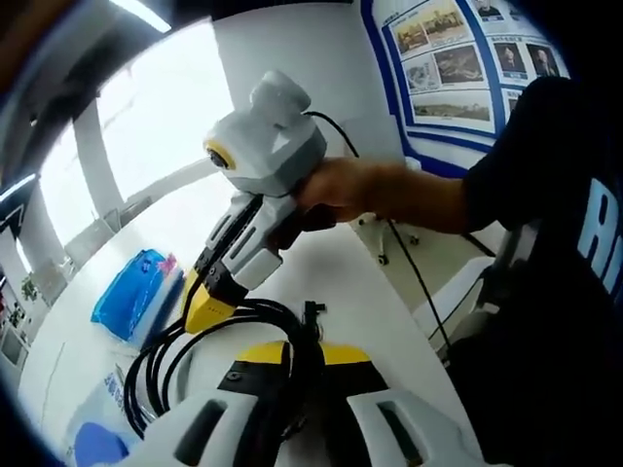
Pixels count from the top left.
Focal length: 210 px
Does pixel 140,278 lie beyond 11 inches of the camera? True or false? false
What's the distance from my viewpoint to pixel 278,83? about 3.7 inches
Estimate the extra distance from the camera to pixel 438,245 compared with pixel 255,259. about 49.3 inches
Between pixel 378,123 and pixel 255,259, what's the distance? about 61.6 inches
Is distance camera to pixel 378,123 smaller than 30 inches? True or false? false
